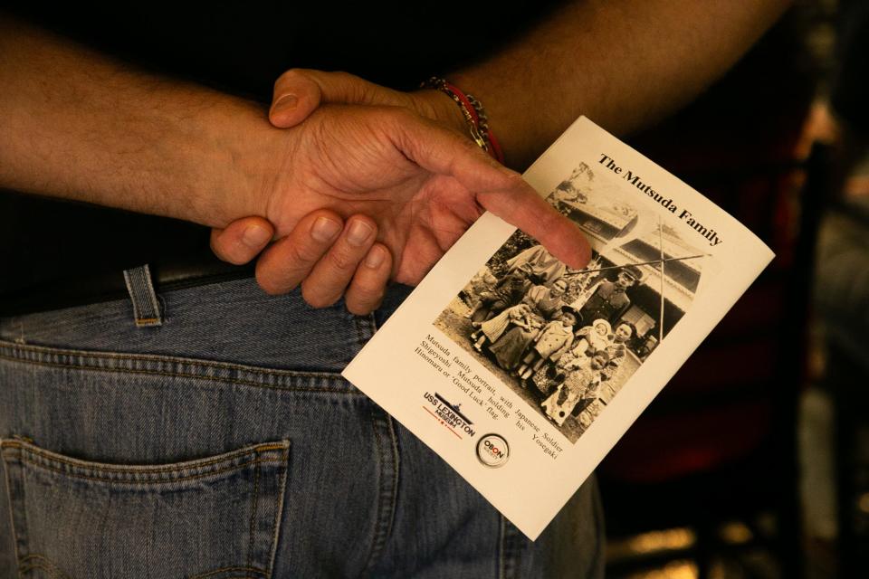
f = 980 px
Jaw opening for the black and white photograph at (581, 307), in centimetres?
10.7 centimetres
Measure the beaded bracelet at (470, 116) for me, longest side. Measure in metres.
0.069 metres
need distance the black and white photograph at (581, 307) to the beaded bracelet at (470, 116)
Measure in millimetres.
142 millimetres
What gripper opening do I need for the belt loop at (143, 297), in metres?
0.014 metres
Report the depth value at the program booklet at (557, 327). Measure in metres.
0.577 metres
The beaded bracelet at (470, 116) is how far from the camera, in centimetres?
61.9 centimetres
